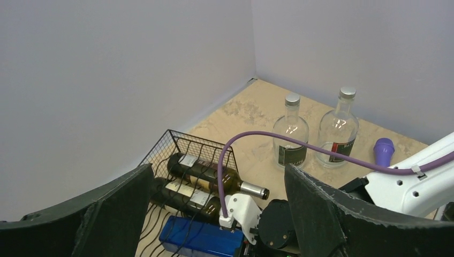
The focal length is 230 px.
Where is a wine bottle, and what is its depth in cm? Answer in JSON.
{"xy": [172, 195], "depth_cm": 56.6}
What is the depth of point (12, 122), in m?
0.498
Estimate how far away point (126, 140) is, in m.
0.714
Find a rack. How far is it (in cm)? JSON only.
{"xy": [175, 142], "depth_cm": 72.9}
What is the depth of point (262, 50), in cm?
94.0
